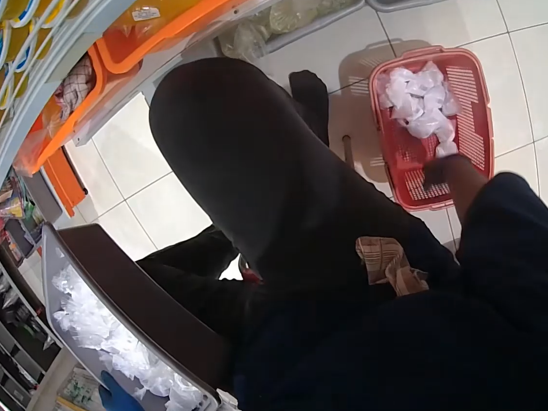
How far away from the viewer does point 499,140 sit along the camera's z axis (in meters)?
0.75

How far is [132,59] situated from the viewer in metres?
0.30

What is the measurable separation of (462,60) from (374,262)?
1.947 feet

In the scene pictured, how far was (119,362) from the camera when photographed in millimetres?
462

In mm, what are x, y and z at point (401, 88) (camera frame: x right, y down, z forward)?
(344, -324, 725)

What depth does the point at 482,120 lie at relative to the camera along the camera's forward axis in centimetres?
58.4

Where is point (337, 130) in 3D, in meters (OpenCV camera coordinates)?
(0.186, -0.226, 0.861)

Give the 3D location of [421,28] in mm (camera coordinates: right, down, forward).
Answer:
(402, -512, 666)

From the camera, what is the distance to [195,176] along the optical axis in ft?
1.20

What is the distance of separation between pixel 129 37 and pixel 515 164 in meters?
1.12

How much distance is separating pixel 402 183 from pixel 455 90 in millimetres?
317

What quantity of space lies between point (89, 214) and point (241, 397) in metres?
1.24

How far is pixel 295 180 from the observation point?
12.93 inches

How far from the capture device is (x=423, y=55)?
554 millimetres

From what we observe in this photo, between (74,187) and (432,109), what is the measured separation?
4.770 feet

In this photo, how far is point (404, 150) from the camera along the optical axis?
33.31 inches

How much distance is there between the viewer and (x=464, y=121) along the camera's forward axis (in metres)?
0.70

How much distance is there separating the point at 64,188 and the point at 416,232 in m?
1.39
